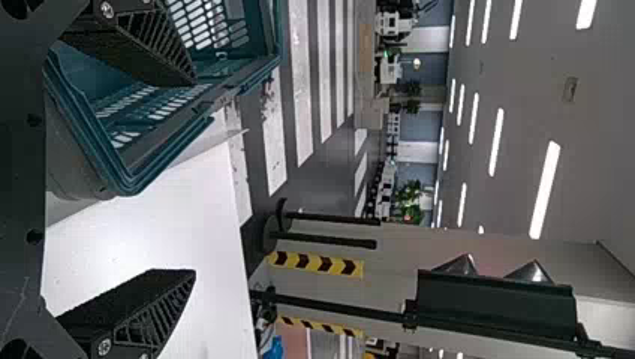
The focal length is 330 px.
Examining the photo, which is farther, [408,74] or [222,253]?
[408,74]

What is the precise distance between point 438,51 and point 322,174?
1088.0cm

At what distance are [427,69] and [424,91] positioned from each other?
889mm

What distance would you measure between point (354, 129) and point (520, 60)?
3.00m

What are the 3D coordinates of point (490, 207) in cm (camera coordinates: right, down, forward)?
(322.1, 54.6, 602.6)

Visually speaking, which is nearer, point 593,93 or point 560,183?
point 593,93

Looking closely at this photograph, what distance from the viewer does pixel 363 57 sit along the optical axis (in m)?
6.72

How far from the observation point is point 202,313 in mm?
554

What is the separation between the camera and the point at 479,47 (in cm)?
781.5

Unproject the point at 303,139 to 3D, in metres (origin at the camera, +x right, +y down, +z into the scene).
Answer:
(-0.151, -0.402, 3.425)

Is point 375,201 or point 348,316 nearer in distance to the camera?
point 348,316

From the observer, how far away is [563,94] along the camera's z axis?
348.0 centimetres

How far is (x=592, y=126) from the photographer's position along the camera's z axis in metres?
2.93

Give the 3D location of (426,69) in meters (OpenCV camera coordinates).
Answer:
(4.401, -4.417, 13.148)

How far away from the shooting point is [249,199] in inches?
92.25

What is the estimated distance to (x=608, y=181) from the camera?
8.705 feet

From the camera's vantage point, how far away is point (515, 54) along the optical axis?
5.18m

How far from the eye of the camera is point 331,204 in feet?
16.62

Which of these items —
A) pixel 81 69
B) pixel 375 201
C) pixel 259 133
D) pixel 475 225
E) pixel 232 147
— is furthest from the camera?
pixel 375 201

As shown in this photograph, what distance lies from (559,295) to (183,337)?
5.680ft

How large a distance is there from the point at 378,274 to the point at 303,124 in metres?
1.70

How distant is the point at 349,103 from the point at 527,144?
2876mm

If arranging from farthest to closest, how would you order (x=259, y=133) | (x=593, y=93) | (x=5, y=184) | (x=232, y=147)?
(x=593, y=93)
(x=259, y=133)
(x=232, y=147)
(x=5, y=184)
